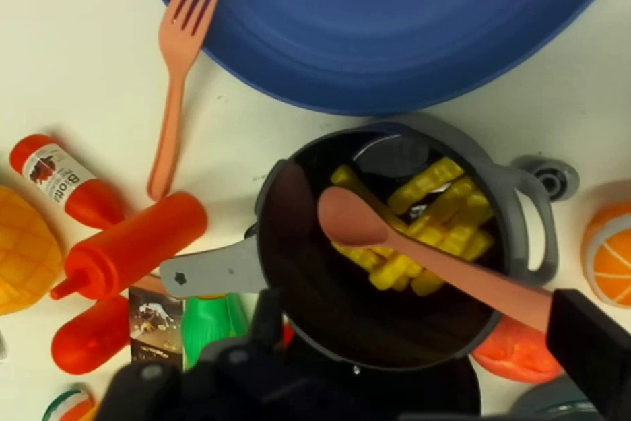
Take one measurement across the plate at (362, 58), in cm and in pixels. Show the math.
Real size ≈ 15.2 cm
Edges: (212, 57), (526, 57)
Size in pixels = 526 - 212 = 314 px
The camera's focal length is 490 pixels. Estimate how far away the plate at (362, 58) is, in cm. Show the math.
Depth = focal length × real size / size in pixels = 490 × 15.2 / 314 = 23.7 cm
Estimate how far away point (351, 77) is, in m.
0.258
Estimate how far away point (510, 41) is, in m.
0.225
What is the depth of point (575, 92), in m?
0.240
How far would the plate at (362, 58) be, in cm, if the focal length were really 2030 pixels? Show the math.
Depth = focal length × real size / size in pixels = 2030 × 15.2 / 314 = 98.3 cm
